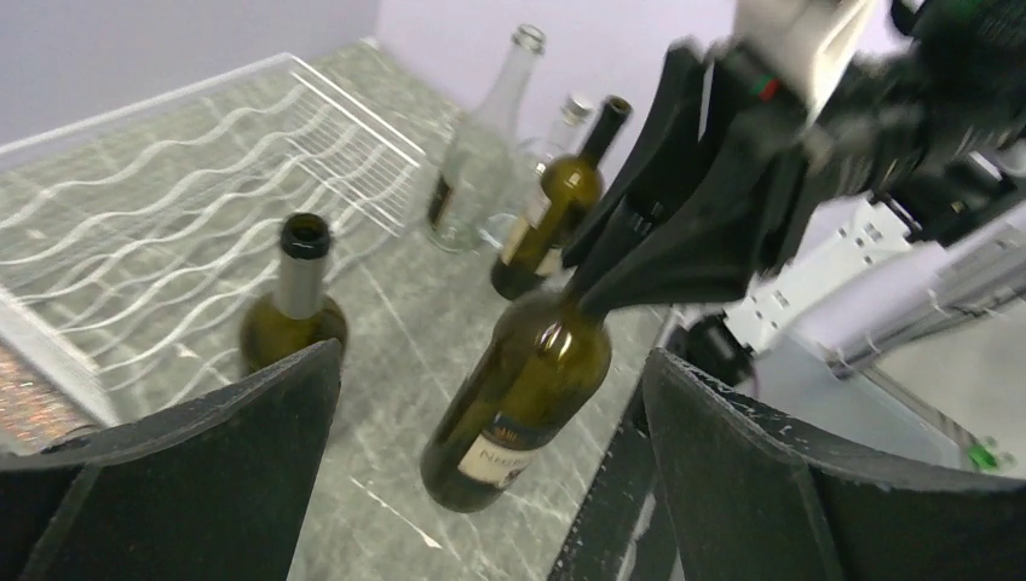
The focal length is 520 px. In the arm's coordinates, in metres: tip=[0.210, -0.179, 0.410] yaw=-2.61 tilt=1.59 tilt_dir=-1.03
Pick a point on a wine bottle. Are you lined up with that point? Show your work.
Wine bottle: pixel (564, 200)
Where the gripper would land, going straight down: below the picture
Offset right in the picture ≈ 0.136 m
Offset up in the picture ≈ 0.361 m
Picture right, in the arm's axes = (cos(yaw), sin(yaw)) = (cos(-2.61), sin(-2.61)) = (-0.862, -0.507)
Picture up, in the arm's axes = (-sin(yaw), cos(yaw)) = (0.507, -0.862)
Move = offset right · picture right + offset up · picture up = 0.136 · (-0.862, -0.507) + 0.361 · (0.507, -0.862) = (0.066, -0.380) m
Target = tip + move = (0.210, -0.179) + (0.066, -0.380) = (0.276, -0.559) m
Length of the move = √(0.066² + (-0.380)²) = 0.386 m
Lined up (within 0.02 m)? 0.386 ≥ 0.02, so no
